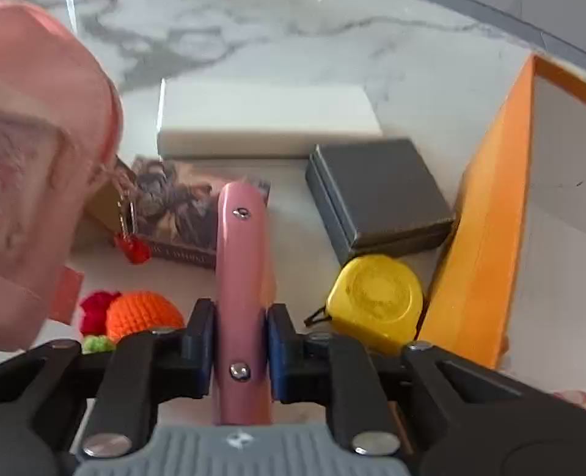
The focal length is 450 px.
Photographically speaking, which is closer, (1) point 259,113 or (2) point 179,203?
(2) point 179,203

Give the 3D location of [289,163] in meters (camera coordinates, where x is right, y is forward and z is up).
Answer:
(-0.002, 0.320, 0.053)

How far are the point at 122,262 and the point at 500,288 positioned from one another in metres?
0.205

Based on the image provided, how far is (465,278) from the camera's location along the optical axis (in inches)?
8.14

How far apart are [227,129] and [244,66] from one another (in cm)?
11.1

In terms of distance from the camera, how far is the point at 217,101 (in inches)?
12.02

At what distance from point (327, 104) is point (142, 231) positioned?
6.36 inches

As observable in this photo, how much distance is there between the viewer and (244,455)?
0.056 meters

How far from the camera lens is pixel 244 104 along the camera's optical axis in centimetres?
30.7

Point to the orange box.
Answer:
(483, 220)

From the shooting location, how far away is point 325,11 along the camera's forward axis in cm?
44.9

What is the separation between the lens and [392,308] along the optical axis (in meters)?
0.244

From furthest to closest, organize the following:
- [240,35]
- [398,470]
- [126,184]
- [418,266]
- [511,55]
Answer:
[511,55], [240,35], [418,266], [126,184], [398,470]

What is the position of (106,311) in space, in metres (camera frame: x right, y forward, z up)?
(-0.092, 0.210, -0.038)

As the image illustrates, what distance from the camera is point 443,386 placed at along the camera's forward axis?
7.5 cm

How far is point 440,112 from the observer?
1.254ft

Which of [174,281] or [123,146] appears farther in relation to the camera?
[123,146]

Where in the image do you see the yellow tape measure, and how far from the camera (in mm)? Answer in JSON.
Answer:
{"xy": [376, 300], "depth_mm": 245}

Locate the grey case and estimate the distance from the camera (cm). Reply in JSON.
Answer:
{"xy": [379, 195], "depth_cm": 26.9}
